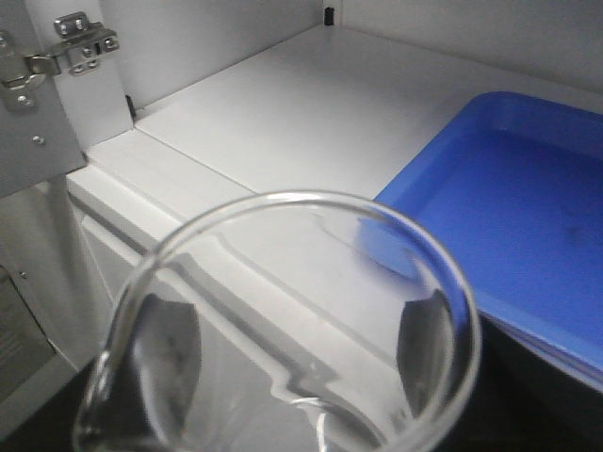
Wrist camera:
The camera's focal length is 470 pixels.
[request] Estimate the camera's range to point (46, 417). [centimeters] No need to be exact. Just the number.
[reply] 8
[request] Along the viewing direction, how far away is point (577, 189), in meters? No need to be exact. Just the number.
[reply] 0.39
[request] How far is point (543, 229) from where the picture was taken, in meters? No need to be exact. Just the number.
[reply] 0.36
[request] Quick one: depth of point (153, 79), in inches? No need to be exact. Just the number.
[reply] 19
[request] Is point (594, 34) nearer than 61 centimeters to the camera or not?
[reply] Yep
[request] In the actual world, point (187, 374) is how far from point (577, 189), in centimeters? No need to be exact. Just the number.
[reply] 39
